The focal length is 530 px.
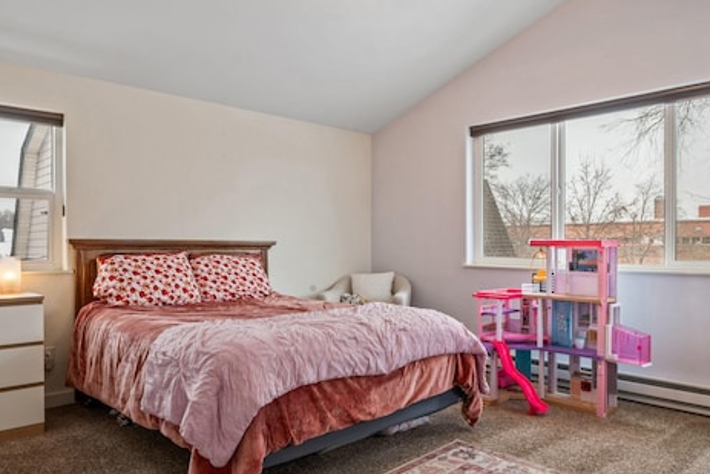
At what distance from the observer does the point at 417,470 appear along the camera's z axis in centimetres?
252

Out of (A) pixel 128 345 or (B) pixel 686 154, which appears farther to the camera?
(B) pixel 686 154

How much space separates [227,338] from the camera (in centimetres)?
218

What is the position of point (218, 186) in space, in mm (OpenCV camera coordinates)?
(-1149, -424, 4438)

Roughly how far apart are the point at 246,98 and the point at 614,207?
3.05m

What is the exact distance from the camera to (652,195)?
383 cm

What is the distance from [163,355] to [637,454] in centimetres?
242

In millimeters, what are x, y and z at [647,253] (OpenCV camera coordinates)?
(2108, 123, 3828)

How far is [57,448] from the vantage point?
9.20ft

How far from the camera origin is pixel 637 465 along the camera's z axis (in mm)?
2604

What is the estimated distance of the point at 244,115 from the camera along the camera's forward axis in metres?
4.61

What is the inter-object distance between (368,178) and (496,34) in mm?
1930

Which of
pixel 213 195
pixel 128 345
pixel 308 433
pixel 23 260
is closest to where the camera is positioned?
pixel 308 433

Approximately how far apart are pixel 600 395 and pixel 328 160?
3.16m

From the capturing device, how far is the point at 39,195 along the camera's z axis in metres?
3.61

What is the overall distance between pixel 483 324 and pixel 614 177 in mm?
1515

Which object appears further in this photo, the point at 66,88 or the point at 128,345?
the point at 66,88

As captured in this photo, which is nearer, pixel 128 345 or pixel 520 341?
pixel 128 345

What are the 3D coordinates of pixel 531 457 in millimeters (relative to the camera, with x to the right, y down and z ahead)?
(898, 1126, 2693)

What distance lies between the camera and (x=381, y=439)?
9.55ft

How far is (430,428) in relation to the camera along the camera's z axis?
3106 millimetres

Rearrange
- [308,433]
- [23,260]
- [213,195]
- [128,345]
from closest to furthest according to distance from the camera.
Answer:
[308,433] → [128,345] → [23,260] → [213,195]

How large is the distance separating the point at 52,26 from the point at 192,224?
1.68 m
